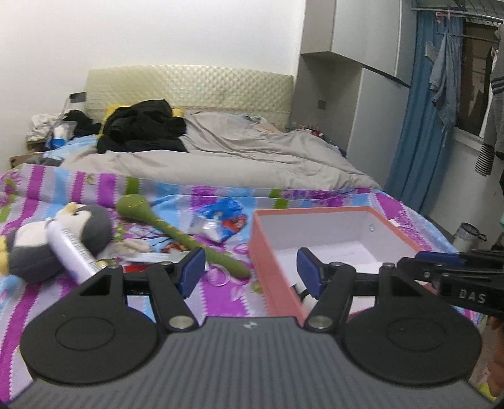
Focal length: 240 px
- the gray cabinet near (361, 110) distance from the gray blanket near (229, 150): 144.5 centimetres
